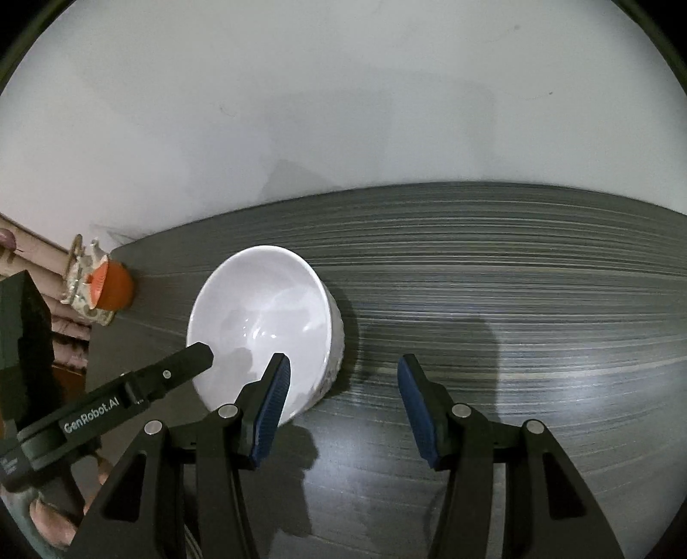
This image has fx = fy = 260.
what depth is point 551,191 at
I need it in cm. Answer in JSON. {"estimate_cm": 16.0}
What's the distance to point 371,379 from the camera position, in cm? Answer in JSON. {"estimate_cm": 17.1}
How far from the camera would you say point 553,222 is, in cm? Answer in JSON. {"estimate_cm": 15.4}
